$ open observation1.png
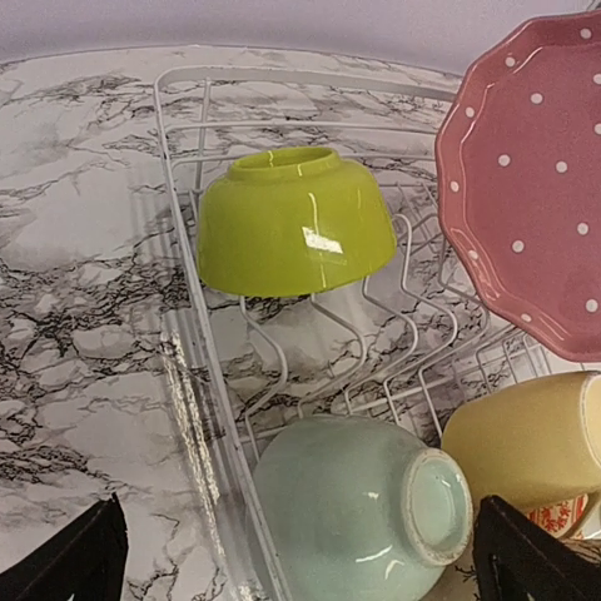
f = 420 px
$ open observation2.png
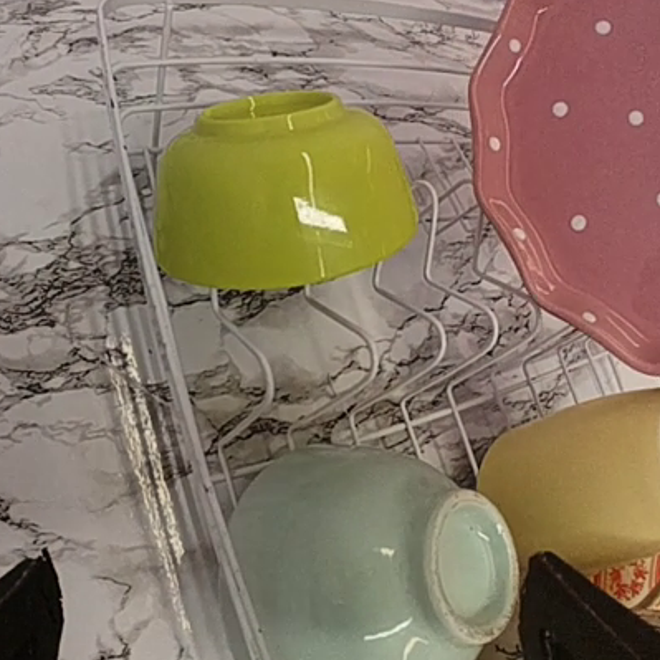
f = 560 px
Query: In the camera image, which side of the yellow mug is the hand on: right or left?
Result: left
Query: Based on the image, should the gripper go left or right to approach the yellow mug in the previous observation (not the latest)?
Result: right
